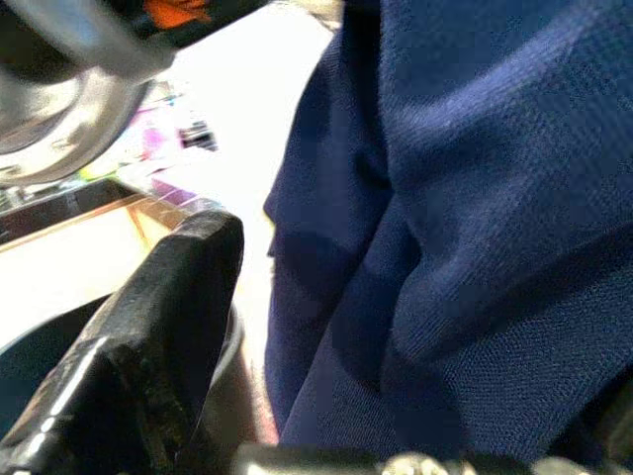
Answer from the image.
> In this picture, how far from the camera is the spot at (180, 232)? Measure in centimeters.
7.8 centimeters
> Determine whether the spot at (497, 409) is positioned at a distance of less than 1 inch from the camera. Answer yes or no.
no
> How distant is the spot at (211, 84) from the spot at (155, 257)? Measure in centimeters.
23.9 centimeters
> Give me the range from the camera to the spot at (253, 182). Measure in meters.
0.269 meters
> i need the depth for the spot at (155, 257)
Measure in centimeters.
6.9 centimeters
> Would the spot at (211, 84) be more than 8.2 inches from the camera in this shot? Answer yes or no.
yes
